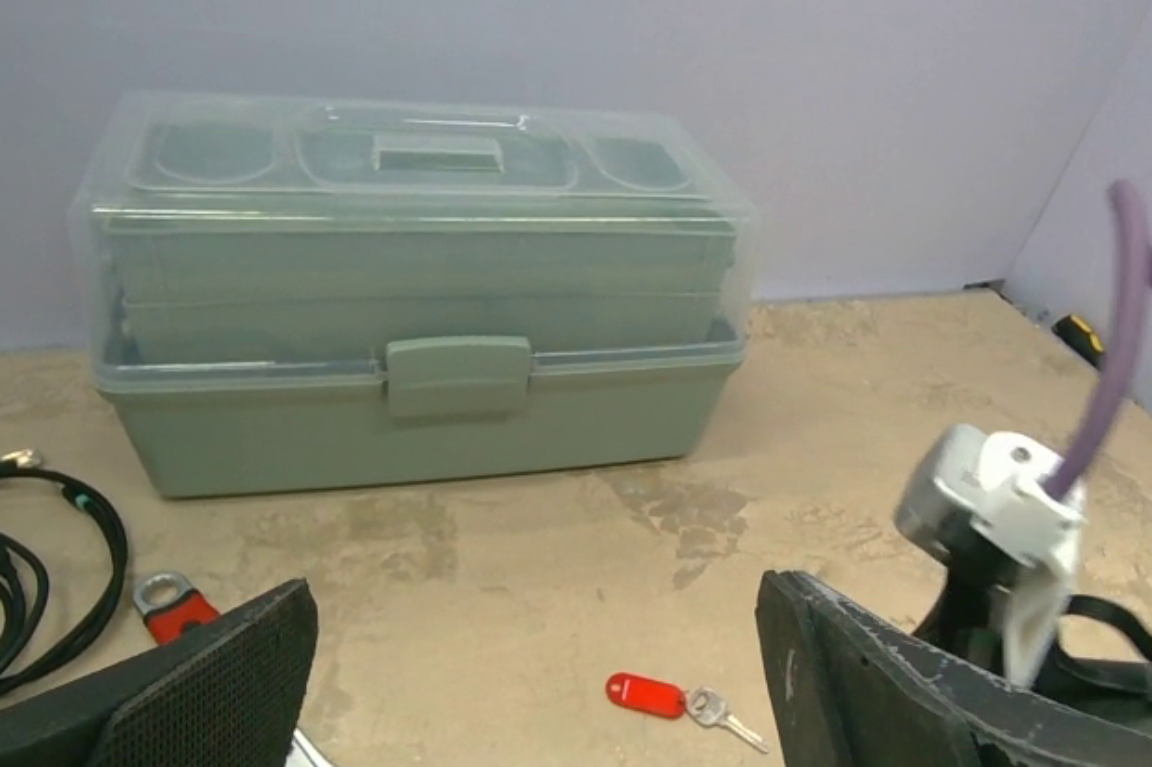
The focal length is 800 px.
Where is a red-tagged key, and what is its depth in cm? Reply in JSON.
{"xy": [641, 695], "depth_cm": 48.1}
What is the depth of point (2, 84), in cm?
55.2
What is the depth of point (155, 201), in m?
0.435
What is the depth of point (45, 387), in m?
0.618
